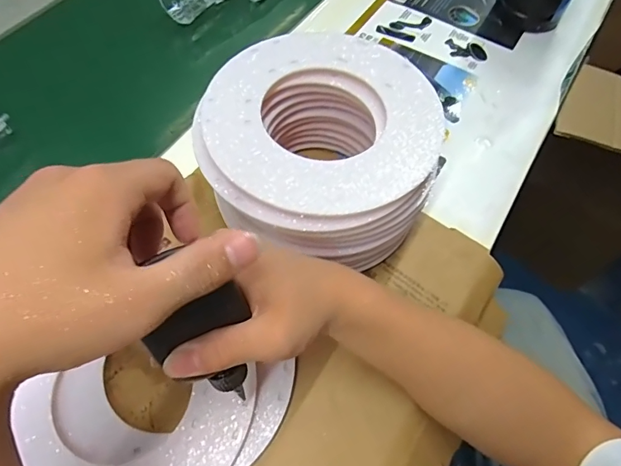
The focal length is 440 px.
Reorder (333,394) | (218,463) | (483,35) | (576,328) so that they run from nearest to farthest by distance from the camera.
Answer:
(218,463) < (333,394) < (483,35) < (576,328)

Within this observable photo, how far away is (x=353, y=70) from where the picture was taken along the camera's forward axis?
385 mm

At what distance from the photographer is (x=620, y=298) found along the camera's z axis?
118.3cm

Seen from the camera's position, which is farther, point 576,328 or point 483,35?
point 576,328

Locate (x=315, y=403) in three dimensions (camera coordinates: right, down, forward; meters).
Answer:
(0.004, 0.132, 0.342)

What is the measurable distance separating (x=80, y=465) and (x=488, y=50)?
61.7cm

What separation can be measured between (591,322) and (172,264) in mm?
1303

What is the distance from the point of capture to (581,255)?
1132mm

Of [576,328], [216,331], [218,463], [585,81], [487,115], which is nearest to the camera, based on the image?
[216,331]

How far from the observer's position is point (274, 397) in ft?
1.12

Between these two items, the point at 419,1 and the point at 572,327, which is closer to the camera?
the point at 419,1

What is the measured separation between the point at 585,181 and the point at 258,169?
94.5cm

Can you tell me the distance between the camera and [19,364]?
6.12 inches

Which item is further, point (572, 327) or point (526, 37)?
point (572, 327)

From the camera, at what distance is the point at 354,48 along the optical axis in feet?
1.31

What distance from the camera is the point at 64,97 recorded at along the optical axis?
0.59m

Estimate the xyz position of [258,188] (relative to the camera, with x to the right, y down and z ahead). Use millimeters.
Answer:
(-37, -33, 318)

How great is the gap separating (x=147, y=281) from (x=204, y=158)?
0.18m

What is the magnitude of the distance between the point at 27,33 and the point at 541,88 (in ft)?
2.10

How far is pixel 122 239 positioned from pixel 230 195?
0.14 meters

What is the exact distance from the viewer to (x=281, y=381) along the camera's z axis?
346 millimetres

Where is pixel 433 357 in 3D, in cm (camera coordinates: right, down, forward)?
(8.8, 9.0, 31.5)

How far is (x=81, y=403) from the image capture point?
0.33 metres
